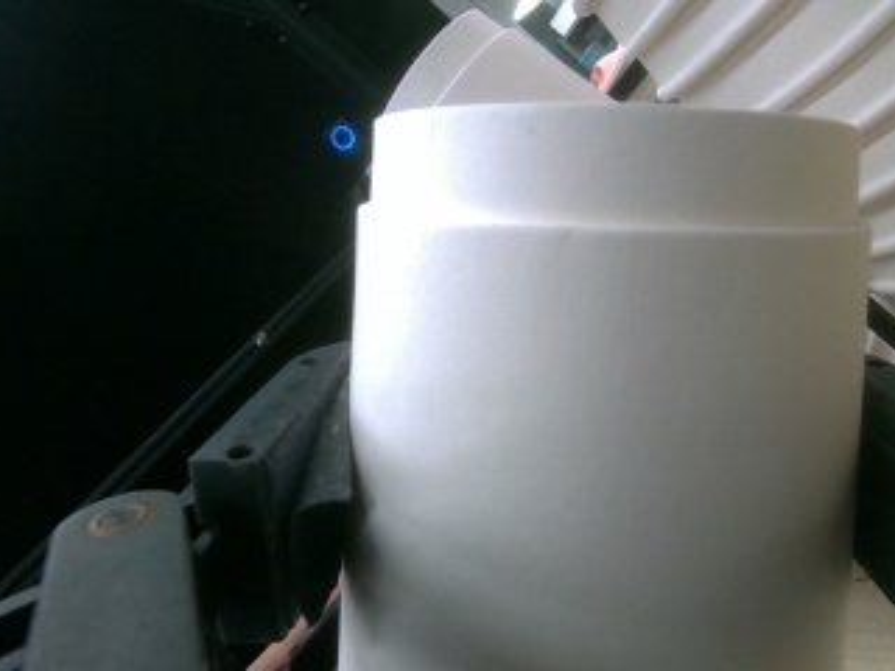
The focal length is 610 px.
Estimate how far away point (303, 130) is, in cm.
143.0
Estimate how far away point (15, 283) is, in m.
1.06
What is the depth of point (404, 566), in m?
0.07
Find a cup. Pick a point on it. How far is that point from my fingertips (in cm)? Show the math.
Where the fingertips would meet: at (572, 382), depth ≈ 11.2 cm
Cup: at (605, 406), depth ≈ 6.0 cm
Forward = object depth - fingertip depth = 6.0 - 11.2 = -5.2 cm
Right of the fingertips ≈ -0.1 cm
Down from the fingertips ≈ -0.1 cm
Distance = √(forward² + right² + down²) = √((-5.2)² + (-0.1)² + (-0.1)²) = 5.2 cm
